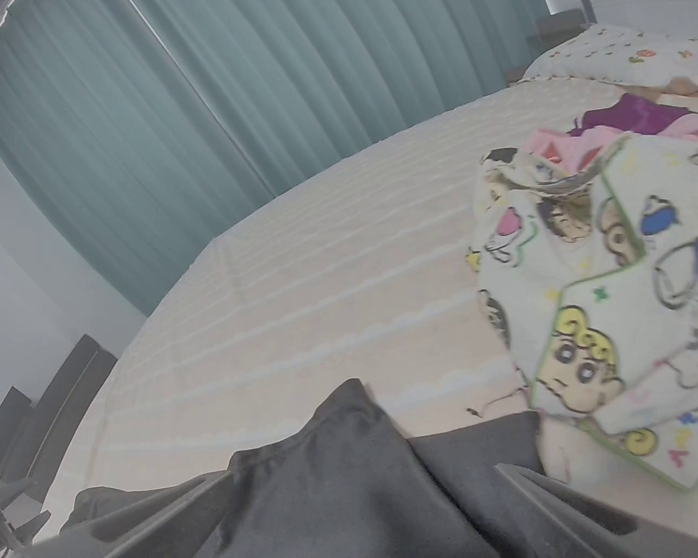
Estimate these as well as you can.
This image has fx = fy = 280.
**Looking at this photo, what's the depth of pixel (245,148)? Roughly is fine.**
The range from the camera to pixel (245,148) is 55 in.

**Need depth of pixel (460,397) from the camera. Roughly is fine.**
Pixel (460,397) lies at roughly 6 in from the camera.

**distance from camera to pixel (179,136)? Roughly is fine.**
Pixel (179,136) is at a depth of 52 in.

